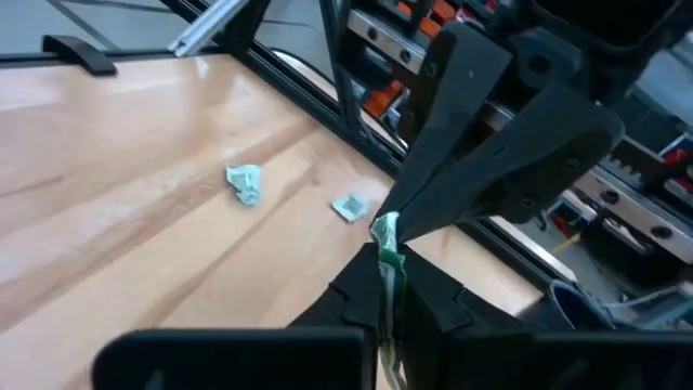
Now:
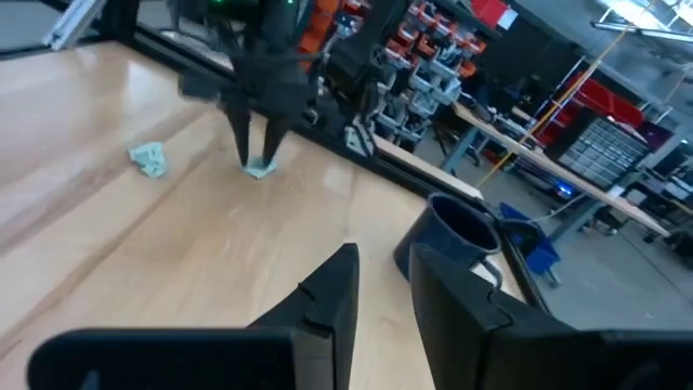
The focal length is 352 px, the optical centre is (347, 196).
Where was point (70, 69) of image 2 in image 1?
[186, 77]
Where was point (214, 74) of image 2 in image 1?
[315, 100]
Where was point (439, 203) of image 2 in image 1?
[561, 295]
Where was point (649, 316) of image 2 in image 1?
out of view
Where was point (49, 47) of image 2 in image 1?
[173, 52]
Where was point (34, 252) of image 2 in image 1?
[114, 279]
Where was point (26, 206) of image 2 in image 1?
[118, 220]
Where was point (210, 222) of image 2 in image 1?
[298, 269]
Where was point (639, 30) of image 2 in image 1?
out of view
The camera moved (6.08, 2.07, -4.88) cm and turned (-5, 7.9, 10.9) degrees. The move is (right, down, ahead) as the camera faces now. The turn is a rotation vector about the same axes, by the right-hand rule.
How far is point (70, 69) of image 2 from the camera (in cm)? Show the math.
Same point in image 1: (186, 77)
Lens distortion: small
Without the rotation = (186, 77) rotated by (5, -7.9, -10.9) degrees = (91, 72)
Parallax in x = 91 - 70 = 21 px
Pixels from centre = 91 - 347 = -256 px
Depth = (focal length * move right - pixels from centre * move ahead) / parallax = (352 * 6.08 - (-256) * (-4.88)) / 21 = (2140.16 - 1249.28) / 21 = 890.88 / 21 = 42.4 cm
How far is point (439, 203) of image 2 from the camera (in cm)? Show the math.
Same point in image 1: (561, 295)
Lens distortion: small
Without the rotation = (561, 295) rotated by (5, -7.9, -10.9) degrees = (507, 223)
Parallax in x = 507 - 439 = 68 px
Pixels from centre = 507 - 347 = 160 px
Depth = (focal length * move right - pixels from centre * move ahead) / parallax = (352 * 6.08 - 160 * (-4.88)) / 68 = (2140.16 - (-780.8)) / 68 = 2920.96 / 68 = 43.0 cm
